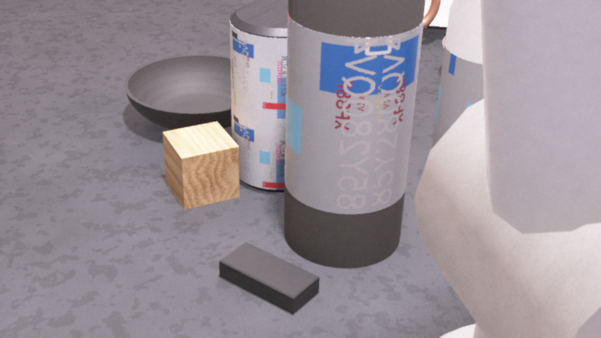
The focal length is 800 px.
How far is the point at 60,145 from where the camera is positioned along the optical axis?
618 millimetres

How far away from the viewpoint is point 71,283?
47.5 cm

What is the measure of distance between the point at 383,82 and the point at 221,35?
426 millimetres

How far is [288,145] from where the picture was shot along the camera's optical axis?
48.1 cm

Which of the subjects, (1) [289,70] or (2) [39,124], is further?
(2) [39,124]

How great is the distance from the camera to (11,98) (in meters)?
0.69

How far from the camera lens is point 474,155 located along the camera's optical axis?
1.011 ft

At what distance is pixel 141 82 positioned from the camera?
66.9cm

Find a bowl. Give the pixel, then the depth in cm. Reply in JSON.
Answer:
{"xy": [182, 90], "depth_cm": 69.2}

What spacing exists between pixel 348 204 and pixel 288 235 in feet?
0.19

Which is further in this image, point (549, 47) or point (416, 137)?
point (416, 137)

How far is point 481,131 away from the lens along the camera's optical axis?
311 mm

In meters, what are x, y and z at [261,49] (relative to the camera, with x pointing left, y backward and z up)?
(0.025, -0.512, 0.076)

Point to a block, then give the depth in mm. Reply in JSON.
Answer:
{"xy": [269, 277], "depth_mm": 463}

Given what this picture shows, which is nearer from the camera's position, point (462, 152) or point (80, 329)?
point (462, 152)

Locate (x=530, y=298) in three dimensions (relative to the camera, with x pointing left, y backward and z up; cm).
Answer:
(-7.4, -26.0, -4.2)

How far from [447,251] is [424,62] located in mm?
489

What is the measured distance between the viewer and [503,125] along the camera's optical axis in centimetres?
25.9

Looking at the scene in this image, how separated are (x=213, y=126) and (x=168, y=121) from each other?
58 millimetres
